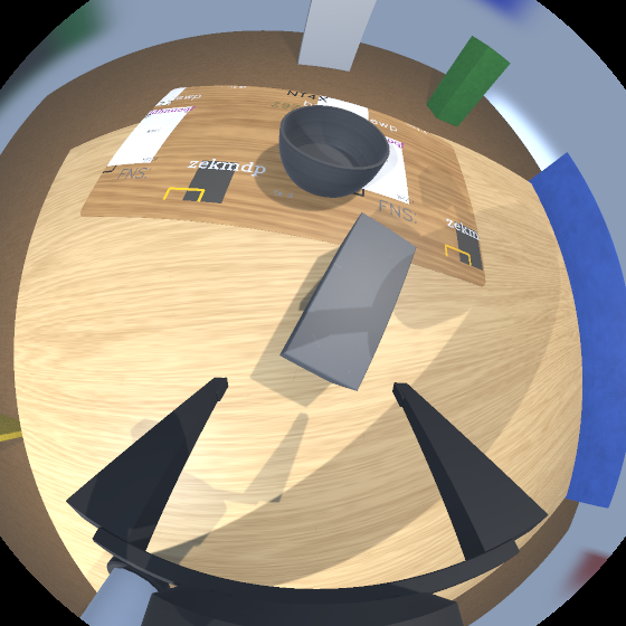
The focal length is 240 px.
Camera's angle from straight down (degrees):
16 deg
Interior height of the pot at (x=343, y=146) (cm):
6 centimeters
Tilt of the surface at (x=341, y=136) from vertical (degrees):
15 deg
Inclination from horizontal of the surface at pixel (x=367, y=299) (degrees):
0 deg
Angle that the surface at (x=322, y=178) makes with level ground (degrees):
85 deg
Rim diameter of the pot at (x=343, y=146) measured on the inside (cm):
12 centimeters
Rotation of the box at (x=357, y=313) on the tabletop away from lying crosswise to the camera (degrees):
62 deg
